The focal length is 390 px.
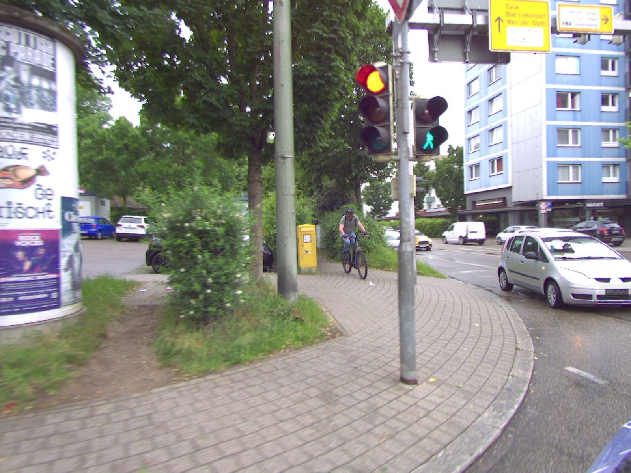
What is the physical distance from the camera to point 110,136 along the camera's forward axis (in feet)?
90.7

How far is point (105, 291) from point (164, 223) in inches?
137

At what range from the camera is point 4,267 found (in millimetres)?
4035

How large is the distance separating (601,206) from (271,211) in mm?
29163

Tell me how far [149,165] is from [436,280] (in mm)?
22666

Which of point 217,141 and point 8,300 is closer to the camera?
point 8,300

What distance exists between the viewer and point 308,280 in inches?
385

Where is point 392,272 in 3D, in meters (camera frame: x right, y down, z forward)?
(2.43, 1.08, 12.35)

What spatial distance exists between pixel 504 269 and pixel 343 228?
459cm

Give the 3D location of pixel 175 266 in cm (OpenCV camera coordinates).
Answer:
(-160, 33, 450)

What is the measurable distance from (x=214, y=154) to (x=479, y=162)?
35.7m

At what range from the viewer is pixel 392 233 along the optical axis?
15.2 meters

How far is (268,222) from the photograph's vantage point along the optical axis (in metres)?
13.4

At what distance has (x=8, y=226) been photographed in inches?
159

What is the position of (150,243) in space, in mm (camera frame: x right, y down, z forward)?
(-1728, 65, 4127)

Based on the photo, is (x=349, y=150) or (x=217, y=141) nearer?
(x=217, y=141)

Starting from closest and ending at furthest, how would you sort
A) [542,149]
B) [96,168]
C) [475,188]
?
1. [96,168]
2. [542,149]
3. [475,188]

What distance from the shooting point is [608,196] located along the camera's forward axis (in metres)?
30.7

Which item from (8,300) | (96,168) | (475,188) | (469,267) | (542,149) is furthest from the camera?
(475,188)

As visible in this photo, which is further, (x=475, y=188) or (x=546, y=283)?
(x=475, y=188)

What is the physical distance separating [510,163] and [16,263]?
3628 cm

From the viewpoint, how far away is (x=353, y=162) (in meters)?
15.1

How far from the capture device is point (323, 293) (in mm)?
7928
